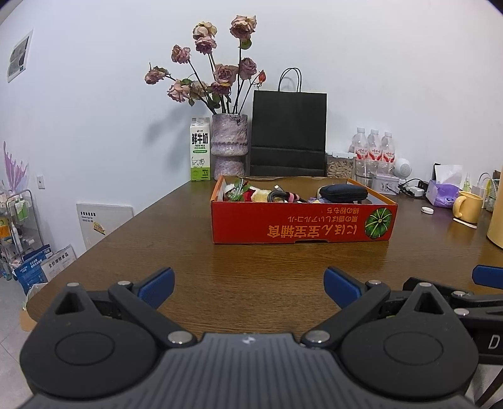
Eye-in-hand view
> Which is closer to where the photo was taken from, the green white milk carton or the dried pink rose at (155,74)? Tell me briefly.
The dried pink rose sits closer.
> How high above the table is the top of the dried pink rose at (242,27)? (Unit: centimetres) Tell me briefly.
Its top is 51.6 cm up.
